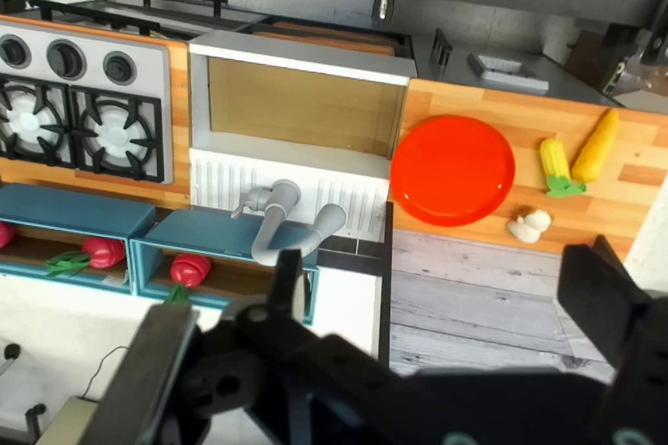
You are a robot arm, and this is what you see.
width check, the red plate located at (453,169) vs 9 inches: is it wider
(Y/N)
N.
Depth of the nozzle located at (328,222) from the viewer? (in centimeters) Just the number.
71.5
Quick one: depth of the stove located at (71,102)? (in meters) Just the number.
0.728
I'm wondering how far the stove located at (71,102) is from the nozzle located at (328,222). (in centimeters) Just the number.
43.4
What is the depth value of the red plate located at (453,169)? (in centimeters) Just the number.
71.0
